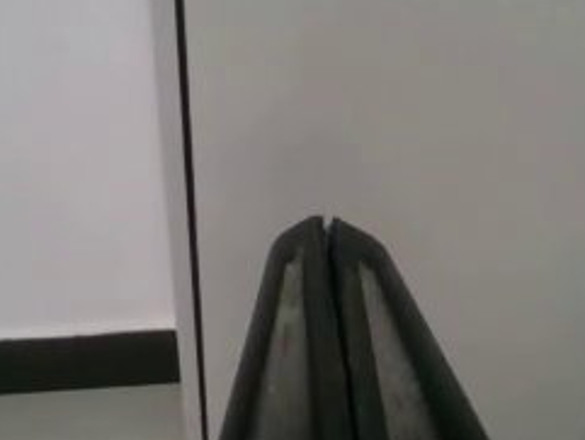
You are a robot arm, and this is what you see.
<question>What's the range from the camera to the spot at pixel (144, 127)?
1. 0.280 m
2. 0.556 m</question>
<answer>2</answer>
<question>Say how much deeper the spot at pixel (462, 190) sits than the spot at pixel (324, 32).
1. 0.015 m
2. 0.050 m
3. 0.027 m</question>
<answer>2</answer>
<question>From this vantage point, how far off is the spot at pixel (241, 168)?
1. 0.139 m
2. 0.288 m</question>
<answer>2</answer>
